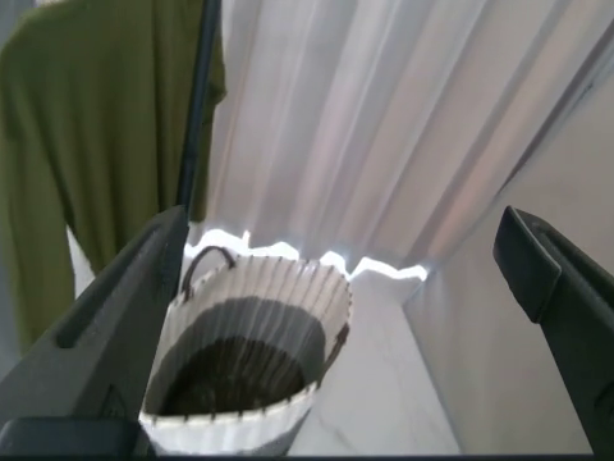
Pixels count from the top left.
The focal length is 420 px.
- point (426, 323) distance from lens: 152.3 cm
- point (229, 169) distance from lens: 136.4 cm
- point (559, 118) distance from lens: 139.5 cm
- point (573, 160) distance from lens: 113.0 cm
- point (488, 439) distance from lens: 115.1 cm
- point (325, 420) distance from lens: 115.6 cm
